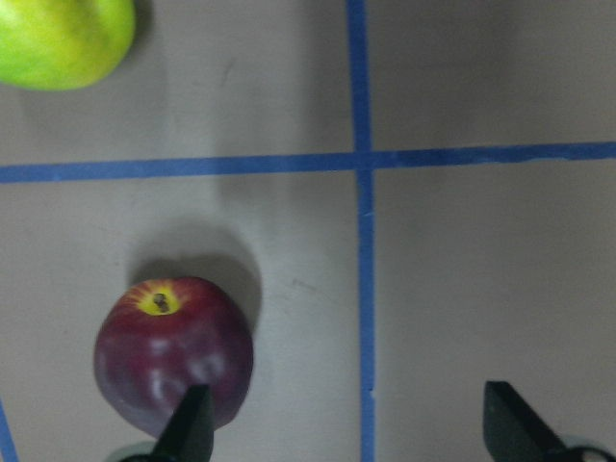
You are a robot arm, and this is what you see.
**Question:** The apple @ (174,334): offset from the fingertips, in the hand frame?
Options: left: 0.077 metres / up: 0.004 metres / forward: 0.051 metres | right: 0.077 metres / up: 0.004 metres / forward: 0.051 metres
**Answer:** left: 0.077 metres / up: 0.004 metres / forward: 0.051 metres

